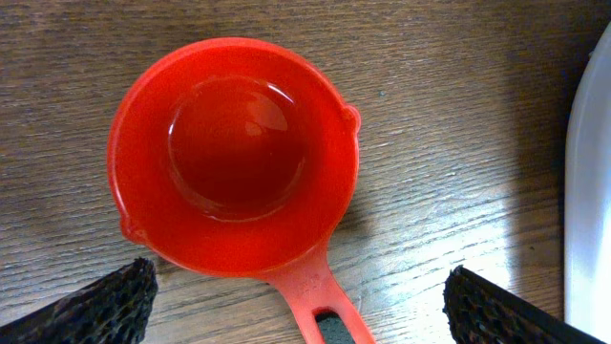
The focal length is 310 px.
- Forward distance along the gripper's pointing direction, fingertips to the scoop in inches? Tell me briefly.
- 0.8 in along the approach axis.
- The scoop: left or right of the hand? Tell me briefly.
- Going by the photo, left.
- Gripper vs the scoop in the camera picture: move up or move down to point straight at it? Answer in a sentence.
- Nudge it up.
